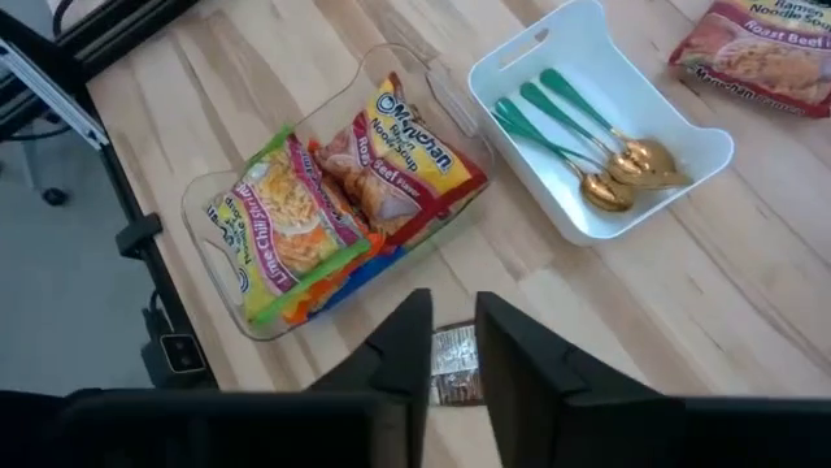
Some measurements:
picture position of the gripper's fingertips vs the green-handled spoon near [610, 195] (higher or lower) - Lower.
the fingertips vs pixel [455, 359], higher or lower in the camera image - Higher.
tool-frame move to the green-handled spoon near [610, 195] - 6.6in right, 1.8in down, 11.0in forward.
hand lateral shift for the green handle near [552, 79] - 5.2in right.
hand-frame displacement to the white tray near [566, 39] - 5.3in right, 3.6in up, 14.0in forward.
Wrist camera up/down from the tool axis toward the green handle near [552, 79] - Up.
